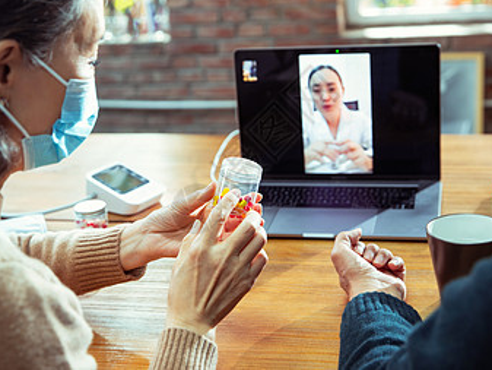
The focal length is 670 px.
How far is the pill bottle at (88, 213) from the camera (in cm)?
137.5
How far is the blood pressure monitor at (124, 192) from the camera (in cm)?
153.7
